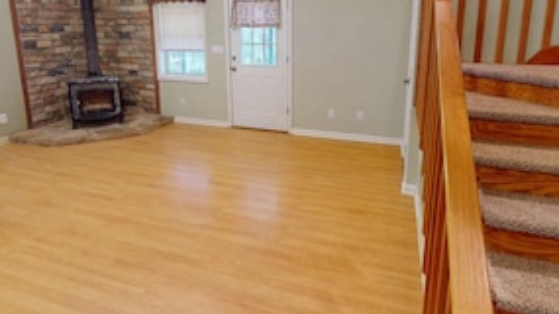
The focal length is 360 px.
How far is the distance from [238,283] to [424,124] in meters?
1.41

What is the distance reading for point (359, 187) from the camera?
10.8ft

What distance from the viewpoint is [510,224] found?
139 cm

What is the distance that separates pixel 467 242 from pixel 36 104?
5.35m

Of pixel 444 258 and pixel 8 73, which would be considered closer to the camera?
pixel 444 258

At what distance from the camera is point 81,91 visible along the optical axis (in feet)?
15.4

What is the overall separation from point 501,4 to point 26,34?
5.20 meters

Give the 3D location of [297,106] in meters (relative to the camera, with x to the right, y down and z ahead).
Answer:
(0.25, -0.72, 4.61)

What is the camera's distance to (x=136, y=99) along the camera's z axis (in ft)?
17.9

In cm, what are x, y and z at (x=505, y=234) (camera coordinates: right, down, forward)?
(88, 27, 144)

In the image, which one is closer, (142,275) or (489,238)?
(489,238)

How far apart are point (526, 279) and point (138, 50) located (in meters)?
5.22

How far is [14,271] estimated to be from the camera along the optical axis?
2340 mm

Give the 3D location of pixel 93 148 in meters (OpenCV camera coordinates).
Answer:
(-2.16, -0.18, 4.32)

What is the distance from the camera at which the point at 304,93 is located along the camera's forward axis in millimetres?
4507

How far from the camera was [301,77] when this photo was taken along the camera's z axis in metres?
4.45

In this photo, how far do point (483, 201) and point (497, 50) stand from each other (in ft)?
5.04

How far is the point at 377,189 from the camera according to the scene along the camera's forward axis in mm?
3243

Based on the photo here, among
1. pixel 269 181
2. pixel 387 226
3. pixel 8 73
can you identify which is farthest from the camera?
pixel 8 73

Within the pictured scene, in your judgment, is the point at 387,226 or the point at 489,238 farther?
the point at 387,226

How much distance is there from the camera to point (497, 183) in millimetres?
1620

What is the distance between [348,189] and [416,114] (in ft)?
2.99

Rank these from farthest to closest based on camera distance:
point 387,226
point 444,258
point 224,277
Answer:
point 387,226
point 224,277
point 444,258
